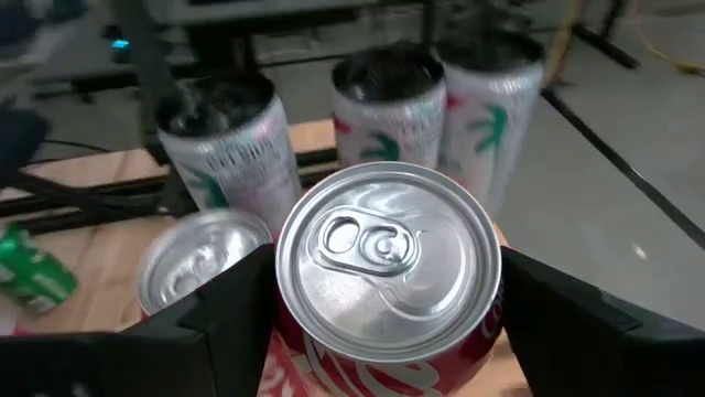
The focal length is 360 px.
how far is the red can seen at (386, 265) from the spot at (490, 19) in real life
roughly 329.9 cm
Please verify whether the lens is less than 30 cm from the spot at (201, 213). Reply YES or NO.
YES
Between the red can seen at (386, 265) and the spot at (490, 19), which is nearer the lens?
the red can seen at (386, 265)
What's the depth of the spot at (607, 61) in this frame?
roughly 249.9 cm
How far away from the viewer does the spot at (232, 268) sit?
roughly 8.6 cm
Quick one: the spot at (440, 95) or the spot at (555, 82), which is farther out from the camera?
the spot at (555, 82)
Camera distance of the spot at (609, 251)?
roughly 141.9 cm
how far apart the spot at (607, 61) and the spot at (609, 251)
roughly 177.3 cm
